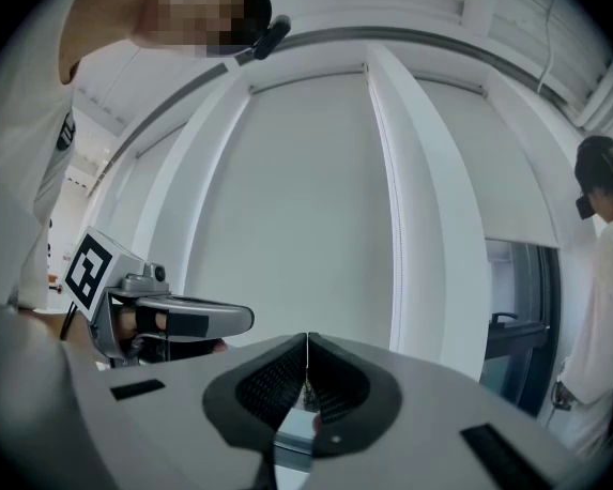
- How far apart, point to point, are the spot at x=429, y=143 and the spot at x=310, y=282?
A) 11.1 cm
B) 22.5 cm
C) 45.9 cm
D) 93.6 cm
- C
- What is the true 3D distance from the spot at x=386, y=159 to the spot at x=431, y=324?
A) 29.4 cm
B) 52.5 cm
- B
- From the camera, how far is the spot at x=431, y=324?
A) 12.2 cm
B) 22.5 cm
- B
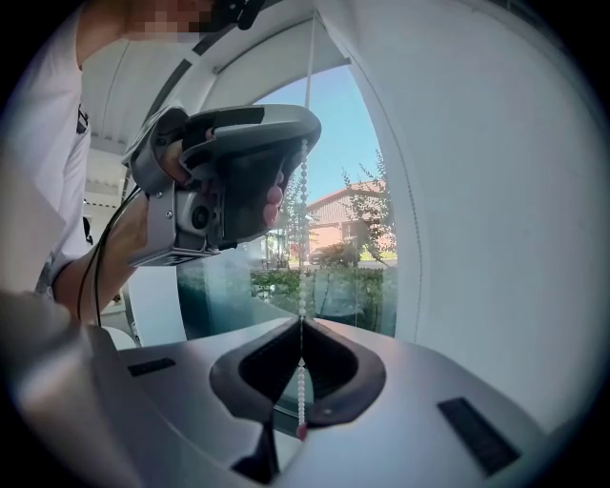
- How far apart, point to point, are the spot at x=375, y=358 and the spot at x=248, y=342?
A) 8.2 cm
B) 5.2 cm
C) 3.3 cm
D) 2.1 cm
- B
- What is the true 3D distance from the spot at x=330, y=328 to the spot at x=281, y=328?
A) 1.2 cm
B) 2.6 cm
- B
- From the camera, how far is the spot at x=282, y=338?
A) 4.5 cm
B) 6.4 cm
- B
